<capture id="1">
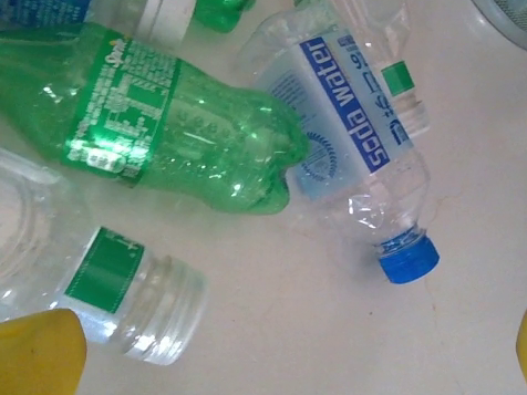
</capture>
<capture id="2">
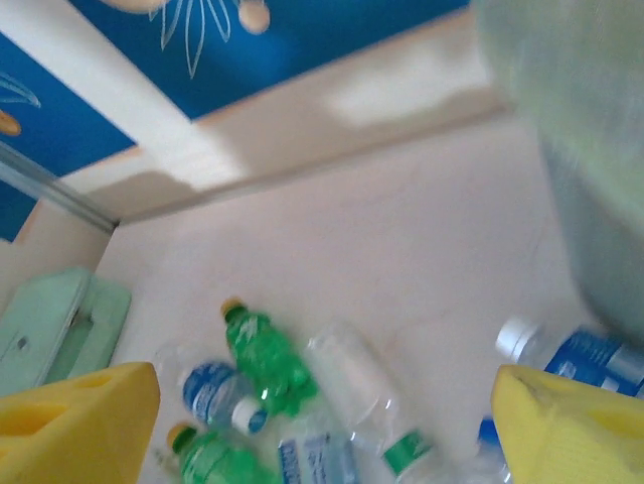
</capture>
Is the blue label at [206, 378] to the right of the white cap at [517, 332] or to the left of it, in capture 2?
left
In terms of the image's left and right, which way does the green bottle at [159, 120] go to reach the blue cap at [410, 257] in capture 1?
right
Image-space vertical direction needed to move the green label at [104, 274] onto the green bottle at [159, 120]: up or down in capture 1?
up
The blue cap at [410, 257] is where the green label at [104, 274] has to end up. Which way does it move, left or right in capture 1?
right
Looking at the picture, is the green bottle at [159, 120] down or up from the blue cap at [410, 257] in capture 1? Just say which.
up
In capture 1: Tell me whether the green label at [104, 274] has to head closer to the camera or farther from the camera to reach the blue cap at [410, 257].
farther
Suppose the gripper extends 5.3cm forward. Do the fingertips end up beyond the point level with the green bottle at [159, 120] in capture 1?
no
